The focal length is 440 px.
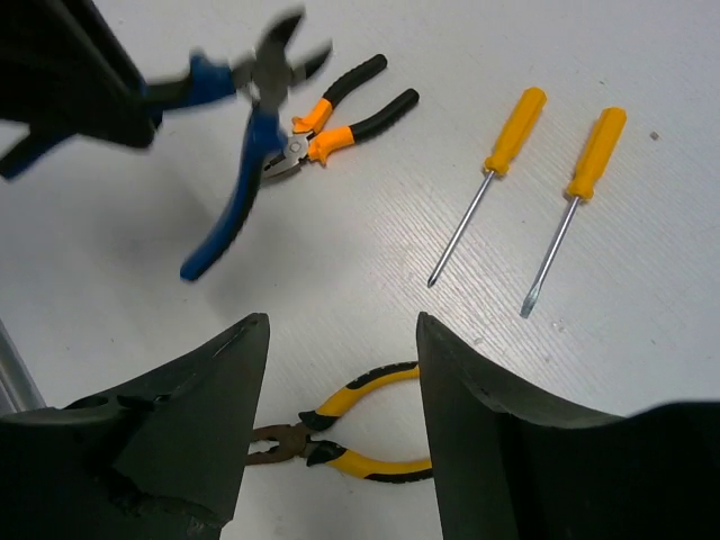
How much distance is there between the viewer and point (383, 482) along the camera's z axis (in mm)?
284

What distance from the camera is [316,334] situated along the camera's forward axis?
0.317 metres

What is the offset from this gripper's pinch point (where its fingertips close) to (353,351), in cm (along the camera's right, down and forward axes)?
(0.2, 3.6, 16.2)

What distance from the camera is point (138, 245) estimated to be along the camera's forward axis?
352 mm

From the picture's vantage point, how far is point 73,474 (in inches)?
2.10

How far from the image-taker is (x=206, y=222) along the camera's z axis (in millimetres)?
348

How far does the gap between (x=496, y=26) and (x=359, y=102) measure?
0.125 metres

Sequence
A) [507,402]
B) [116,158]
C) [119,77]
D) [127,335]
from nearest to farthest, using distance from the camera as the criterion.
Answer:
[507,402] → [119,77] → [127,335] → [116,158]

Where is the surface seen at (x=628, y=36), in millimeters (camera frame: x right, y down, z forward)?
(203, -182, 330)

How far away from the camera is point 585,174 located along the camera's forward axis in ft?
0.987

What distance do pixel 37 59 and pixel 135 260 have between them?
0.767 ft

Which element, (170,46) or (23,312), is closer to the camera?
(23,312)

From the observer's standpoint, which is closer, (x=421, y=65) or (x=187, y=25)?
(x=421, y=65)

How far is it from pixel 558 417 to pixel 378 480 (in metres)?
0.245

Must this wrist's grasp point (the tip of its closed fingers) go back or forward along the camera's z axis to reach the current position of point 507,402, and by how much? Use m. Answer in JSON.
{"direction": "back", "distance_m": 0.072}

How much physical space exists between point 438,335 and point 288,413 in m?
0.216

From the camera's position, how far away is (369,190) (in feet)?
1.096

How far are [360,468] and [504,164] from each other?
0.755ft

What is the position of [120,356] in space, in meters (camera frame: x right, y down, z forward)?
(-0.183, 0.061, 0.335)

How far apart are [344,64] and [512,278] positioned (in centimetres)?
21.8

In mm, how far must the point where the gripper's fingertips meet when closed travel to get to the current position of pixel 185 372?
65

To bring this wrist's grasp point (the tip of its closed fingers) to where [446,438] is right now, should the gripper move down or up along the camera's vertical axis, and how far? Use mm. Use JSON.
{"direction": "down", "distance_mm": 21}

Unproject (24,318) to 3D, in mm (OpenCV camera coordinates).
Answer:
(-273, 34, 353)

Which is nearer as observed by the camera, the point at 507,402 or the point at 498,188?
the point at 507,402

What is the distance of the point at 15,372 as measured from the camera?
0.345 meters

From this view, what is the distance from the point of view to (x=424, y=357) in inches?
5.32

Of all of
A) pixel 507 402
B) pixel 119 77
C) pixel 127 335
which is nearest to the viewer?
pixel 507 402
